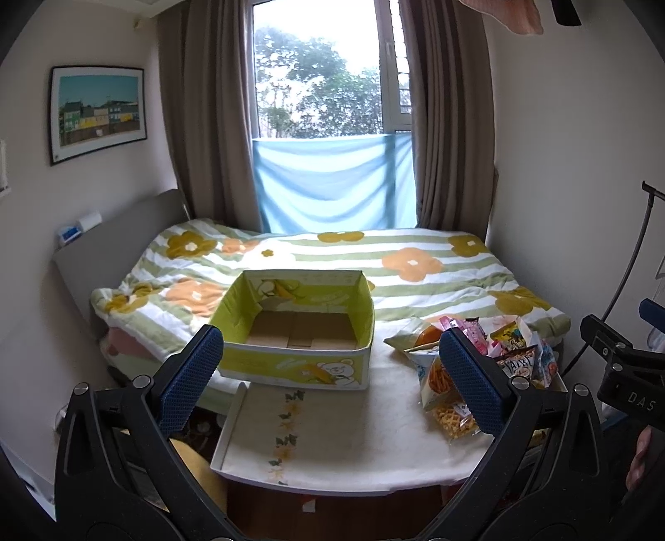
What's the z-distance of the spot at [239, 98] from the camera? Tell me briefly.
120.9 cm.
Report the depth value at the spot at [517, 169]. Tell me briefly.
Roughly 106.4 cm from the viewpoint.
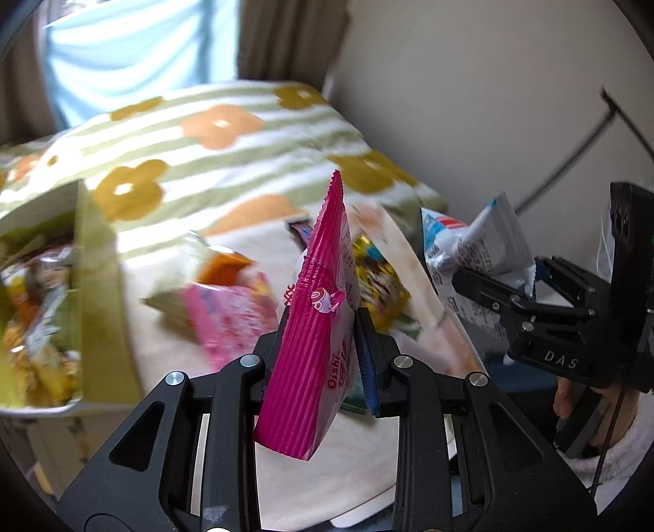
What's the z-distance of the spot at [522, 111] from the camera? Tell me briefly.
45.9 cm.
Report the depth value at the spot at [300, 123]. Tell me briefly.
Roughly 82.1 cm from the viewpoint.
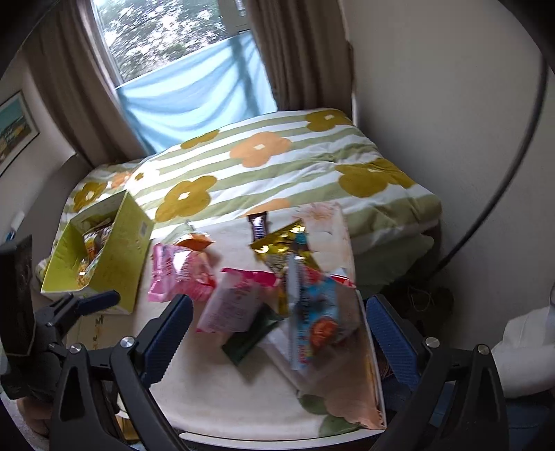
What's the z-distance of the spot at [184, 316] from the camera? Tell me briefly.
10.0 cm.
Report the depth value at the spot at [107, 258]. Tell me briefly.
Roughly 28.2 cm from the viewpoint.
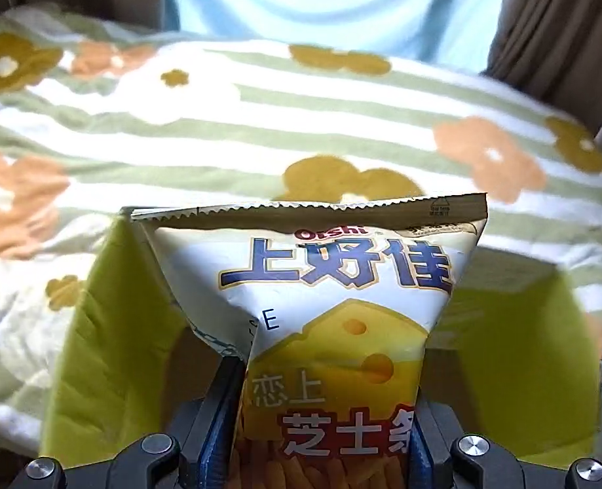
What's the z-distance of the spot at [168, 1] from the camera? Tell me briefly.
104.2 cm.
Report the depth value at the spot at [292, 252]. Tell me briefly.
Roughly 9.9 cm from the viewpoint.
